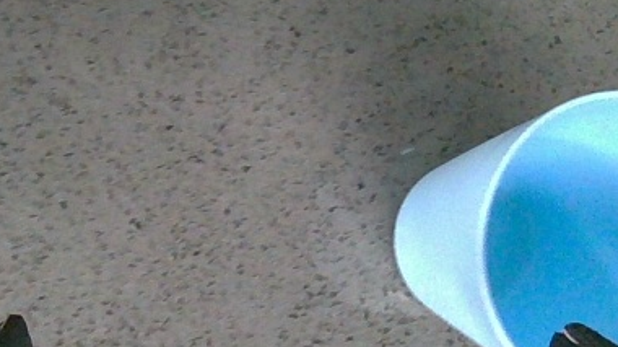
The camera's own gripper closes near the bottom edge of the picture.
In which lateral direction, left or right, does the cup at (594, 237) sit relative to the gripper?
Right
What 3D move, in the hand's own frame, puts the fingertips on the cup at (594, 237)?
109 mm right, 42 mm down, 96 mm forward
